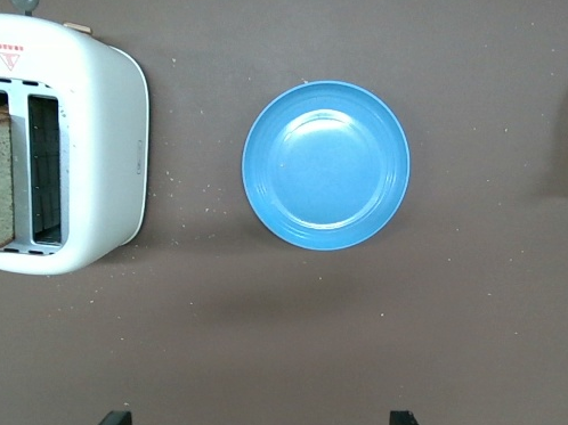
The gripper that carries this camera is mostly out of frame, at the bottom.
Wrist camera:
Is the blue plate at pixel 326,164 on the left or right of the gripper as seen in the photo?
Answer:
right
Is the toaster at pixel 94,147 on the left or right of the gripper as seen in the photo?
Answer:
left
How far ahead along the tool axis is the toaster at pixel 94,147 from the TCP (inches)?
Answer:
about 9.1in
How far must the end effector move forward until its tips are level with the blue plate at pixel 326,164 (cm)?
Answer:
about 39.0cm
